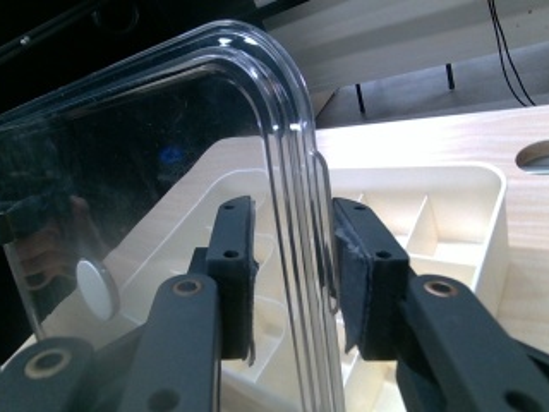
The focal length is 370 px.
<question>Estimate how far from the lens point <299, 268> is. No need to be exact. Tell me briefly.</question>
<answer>The z-distance from the camera to point <299, 268> is 4 inches.</answer>
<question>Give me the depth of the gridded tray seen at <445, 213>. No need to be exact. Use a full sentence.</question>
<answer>From where the picture was taken, the gridded tray seen at <445, 213> is about 12 inches away.</answer>
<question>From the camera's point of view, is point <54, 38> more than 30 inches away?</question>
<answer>yes</answer>
